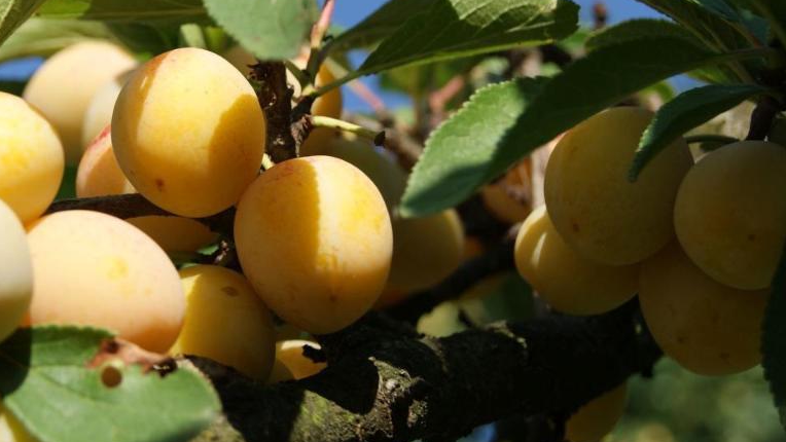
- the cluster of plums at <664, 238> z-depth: 314 millimeters
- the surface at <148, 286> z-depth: 269 millimeters
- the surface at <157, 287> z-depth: 270 millimeters
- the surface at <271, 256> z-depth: 289 millimeters
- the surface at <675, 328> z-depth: 314 millimeters
